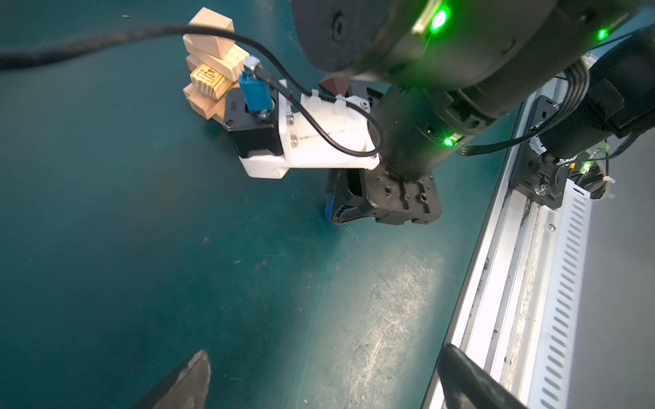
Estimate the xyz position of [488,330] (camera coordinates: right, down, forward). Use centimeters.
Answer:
(18.0, 10.5, 24.9)

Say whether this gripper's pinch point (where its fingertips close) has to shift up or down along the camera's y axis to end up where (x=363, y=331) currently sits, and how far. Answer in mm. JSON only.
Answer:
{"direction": "down", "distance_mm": 47}

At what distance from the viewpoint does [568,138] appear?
0.298m

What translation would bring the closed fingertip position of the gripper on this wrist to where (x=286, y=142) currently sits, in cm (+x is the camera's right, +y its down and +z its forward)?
(-2.0, -9.6, 3.8)

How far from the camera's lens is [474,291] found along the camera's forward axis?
0.263 metres

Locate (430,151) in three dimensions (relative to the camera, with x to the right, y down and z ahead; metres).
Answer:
(0.061, -0.040, 0.130)

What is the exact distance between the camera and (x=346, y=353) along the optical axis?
0.221 meters

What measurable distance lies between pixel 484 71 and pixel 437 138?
4.3 cm

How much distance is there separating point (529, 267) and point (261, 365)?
32.8 centimetres

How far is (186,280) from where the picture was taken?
21.9 cm

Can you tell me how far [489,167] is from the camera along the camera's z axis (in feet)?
1.078

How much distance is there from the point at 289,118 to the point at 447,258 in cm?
23.6

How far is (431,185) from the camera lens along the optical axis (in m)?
0.166

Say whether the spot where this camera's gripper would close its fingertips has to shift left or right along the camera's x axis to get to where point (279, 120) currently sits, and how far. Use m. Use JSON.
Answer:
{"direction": "left", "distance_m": 0.023}

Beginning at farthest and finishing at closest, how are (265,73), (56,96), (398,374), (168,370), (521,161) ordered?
(521,161), (56,96), (398,374), (168,370), (265,73)

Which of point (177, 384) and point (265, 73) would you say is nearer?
point (177, 384)

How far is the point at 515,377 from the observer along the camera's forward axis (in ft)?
0.777

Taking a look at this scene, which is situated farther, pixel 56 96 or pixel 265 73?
pixel 56 96

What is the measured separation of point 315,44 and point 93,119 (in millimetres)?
321

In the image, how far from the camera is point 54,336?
0.623ft

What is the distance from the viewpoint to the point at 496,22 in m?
0.067

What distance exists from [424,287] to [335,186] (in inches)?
6.10

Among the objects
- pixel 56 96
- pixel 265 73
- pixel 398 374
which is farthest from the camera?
pixel 56 96

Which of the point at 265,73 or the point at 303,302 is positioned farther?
the point at 303,302

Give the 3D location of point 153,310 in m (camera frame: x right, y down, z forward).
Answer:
(-0.153, 0.070, 0.207)

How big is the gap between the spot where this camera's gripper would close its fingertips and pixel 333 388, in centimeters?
14.6

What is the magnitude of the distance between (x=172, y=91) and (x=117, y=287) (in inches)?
8.78
